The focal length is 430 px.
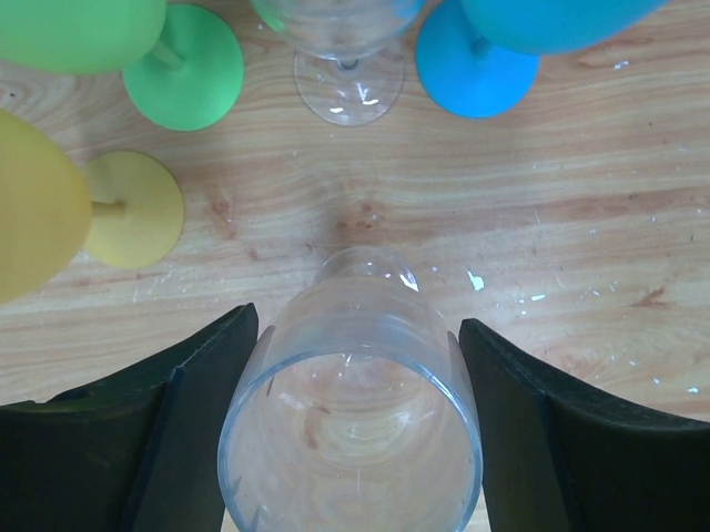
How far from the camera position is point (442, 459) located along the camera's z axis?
0.403ft

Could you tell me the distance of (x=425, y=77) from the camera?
0.263m

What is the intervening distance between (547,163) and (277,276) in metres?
0.185

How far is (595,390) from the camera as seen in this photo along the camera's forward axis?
85 millimetres

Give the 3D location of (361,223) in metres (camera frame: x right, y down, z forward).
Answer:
(0.000, -0.030, 0.276)

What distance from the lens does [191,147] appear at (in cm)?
27.1

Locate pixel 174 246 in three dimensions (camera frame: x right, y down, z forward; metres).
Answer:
(-0.121, -0.015, 0.278)

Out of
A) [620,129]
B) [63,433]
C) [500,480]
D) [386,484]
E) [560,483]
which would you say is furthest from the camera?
[620,129]

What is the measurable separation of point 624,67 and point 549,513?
0.923 feet

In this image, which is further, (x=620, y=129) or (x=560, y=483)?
(x=620, y=129)

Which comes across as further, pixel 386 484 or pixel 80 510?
pixel 386 484

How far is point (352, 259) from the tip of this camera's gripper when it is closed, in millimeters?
132

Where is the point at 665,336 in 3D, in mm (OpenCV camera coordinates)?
(201, 44, 284)

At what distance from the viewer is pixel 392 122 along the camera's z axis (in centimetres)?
26.9

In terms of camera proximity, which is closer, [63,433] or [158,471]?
[63,433]

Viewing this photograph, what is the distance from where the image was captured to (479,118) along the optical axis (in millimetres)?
268

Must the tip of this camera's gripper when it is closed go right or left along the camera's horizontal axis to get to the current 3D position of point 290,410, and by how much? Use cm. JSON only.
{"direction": "left", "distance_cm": 2.2}

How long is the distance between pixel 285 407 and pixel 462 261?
0.575 ft

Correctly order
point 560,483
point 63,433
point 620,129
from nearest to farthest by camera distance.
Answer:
point 63,433 < point 560,483 < point 620,129

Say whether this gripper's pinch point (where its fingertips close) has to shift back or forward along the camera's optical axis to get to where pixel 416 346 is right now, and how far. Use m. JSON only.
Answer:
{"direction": "back", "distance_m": 0.040}

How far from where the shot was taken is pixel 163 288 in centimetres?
28.2

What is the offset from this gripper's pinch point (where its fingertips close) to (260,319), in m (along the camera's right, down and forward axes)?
(-0.066, 0.014, 0.134)

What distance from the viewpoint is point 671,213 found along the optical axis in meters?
0.274

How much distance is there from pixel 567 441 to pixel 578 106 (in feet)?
0.833

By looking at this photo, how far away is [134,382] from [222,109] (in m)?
0.224

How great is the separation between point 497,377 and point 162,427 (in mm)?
77

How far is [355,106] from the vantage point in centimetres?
26.7
